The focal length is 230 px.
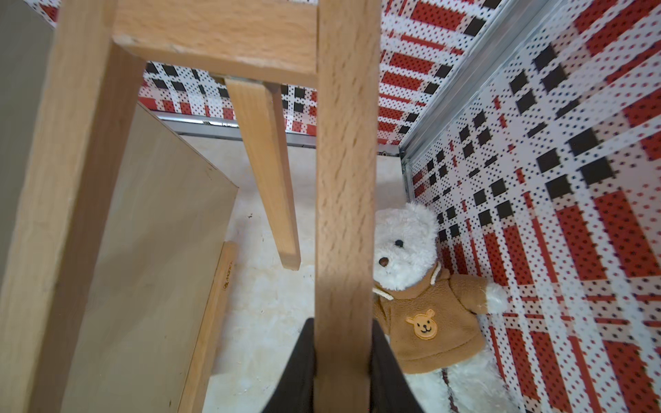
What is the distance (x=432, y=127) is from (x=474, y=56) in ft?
0.424

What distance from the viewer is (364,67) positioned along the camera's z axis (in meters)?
0.069

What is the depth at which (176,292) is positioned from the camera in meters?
0.255

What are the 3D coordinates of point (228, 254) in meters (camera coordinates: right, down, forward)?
(-0.146, 0.067, 0.324)

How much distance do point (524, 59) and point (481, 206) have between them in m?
0.189

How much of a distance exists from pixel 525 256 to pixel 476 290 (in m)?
0.069

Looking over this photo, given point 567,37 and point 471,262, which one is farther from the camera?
point 471,262

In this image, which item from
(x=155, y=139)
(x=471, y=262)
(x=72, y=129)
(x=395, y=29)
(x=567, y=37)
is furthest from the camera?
(x=471, y=262)

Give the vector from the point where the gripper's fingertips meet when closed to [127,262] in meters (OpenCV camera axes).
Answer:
(-0.182, -0.002, 0.109)

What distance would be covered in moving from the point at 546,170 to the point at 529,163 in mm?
22

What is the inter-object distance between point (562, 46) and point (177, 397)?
0.570 meters

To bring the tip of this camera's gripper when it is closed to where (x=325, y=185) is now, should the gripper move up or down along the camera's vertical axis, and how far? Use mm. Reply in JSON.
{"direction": "up", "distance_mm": 56}

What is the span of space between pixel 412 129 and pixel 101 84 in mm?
504

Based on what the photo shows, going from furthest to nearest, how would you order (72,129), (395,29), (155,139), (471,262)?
(471,262) → (395,29) → (155,139) → (72,129)

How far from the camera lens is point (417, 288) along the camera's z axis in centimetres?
32.6

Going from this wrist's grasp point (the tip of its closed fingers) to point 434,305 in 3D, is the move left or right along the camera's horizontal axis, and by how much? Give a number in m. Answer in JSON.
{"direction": "right", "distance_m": 0.140}

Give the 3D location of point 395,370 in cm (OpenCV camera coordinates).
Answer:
(1.9, 4.7, 7.0)

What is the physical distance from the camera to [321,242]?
6.8 centimetres

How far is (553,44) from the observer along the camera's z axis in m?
0.266

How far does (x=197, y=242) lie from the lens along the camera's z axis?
28.2cm

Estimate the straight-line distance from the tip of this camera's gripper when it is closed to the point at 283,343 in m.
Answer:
0.300

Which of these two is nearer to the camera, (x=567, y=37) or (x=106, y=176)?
(x=106, y=176)

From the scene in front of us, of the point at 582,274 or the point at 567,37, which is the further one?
the point at 567,37

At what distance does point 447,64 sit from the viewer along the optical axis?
14.54 inches

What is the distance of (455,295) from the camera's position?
320 mm

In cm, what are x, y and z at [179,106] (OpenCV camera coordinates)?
(-30.5, -18.0, 46.1)

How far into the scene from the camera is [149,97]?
1.461 feet
